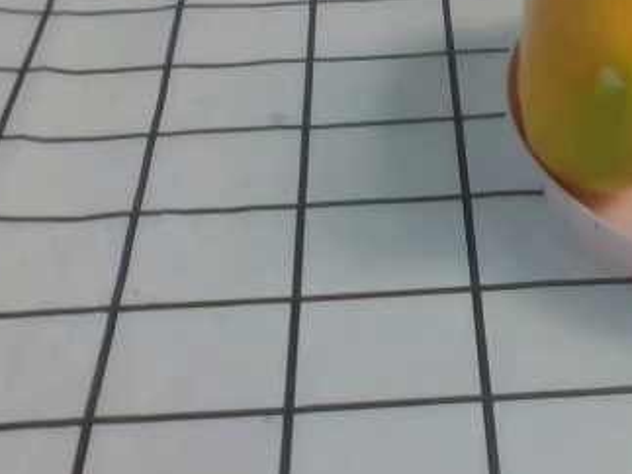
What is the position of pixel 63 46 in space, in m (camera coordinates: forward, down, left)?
(0.438, -0.068, 0.089)

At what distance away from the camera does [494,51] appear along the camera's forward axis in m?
0.400

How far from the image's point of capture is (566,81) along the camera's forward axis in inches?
11.48

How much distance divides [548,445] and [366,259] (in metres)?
0.083

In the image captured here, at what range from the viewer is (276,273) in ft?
1.076

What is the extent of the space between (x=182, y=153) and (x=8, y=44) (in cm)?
10.3

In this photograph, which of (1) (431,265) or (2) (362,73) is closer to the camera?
(1) (431,265)

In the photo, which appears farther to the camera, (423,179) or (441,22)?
(441,22)

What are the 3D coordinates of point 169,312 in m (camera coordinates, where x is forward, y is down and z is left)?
(0.322, 0.020, 0.039)

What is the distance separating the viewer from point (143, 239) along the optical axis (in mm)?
347

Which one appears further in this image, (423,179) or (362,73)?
(362,73)

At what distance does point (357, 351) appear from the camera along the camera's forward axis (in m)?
0.300

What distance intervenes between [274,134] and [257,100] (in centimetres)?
2.0

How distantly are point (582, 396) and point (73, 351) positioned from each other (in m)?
0.132

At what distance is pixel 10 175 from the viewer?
14.97 inches

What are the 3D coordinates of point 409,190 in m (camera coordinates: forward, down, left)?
(0.348, -0.014, -0.028)

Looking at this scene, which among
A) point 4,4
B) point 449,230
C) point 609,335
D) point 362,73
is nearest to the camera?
point 609,335

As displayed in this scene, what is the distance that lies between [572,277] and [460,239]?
0.113 ft

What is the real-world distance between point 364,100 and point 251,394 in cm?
13.0

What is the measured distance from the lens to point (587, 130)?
0.291 metres

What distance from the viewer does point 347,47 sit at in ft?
1.359

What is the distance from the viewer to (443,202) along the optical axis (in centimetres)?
34.2

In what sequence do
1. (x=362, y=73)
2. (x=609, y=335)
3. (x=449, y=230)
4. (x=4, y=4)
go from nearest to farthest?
(x=609, y=335), (x=449, y=230), (x=362, y=73), (x=4, y=4)
